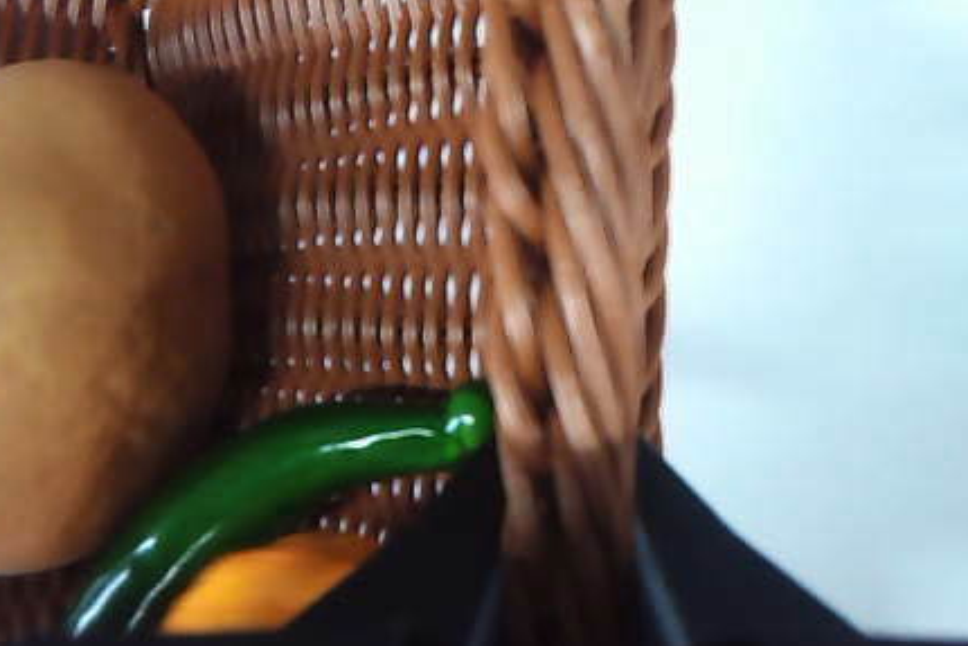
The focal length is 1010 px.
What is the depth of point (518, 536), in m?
0.095
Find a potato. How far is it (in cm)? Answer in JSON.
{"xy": [30, 313], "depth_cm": 17.5}
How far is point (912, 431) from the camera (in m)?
0.246
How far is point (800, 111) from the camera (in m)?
0.276
